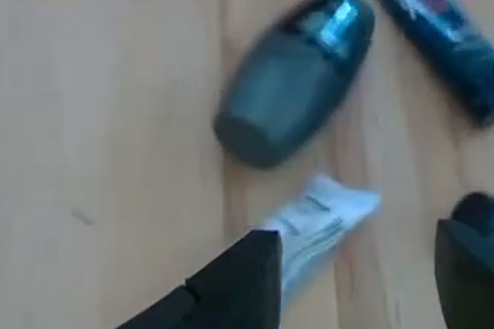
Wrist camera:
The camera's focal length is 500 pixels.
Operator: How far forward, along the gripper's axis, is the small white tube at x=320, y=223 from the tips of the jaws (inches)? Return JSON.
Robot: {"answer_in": 3.3}
